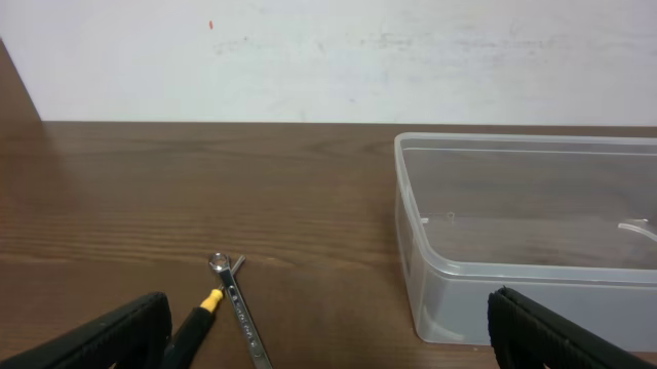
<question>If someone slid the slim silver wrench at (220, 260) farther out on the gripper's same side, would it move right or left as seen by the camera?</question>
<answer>left</answer>
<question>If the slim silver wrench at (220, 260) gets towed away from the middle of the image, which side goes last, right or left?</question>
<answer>right</answer>
